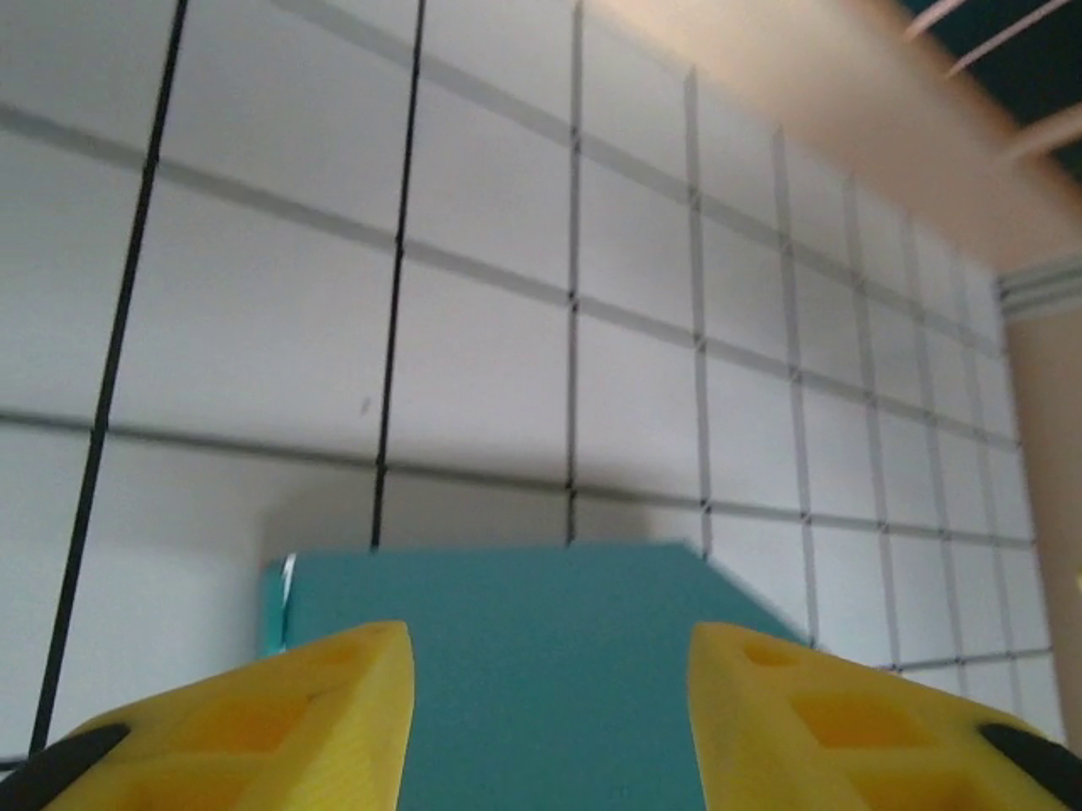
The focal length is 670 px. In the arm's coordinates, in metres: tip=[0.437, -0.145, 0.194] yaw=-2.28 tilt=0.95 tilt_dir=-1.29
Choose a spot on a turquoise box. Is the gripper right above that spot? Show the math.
Turquoise box: at (541, 600)
Where the gripper would land: (228, 621)
Error right in the picture ≈ 0.102 m
Error up in the picture ≈ 0.009 m
Picture right, in the arm's axes = (cos(yaw), sin(yaw)) = (cos(-2.28), sin(-2.28)) = (-0.651, -0.759)
Picture up, in the arm's axes = (-sin(yaw), cos(yaw)) = (0.759, -0.651)
Move = error right * picture right + error up * picture up = 0.102 * (-0.651, -0.759) + 0.009 * (0.759, -0.651) = (-0.060, -0.083) m
New position = tip + move = (0.437, -0.145) + (-0.060, -0.083) = (0.377, -0.228) m
Length of the move = sqrt((-0.060)^2 + (-0.083)^2) = 0.102 m
Lined up (within 0.02 m)? 0.102 >= 0.02, so no
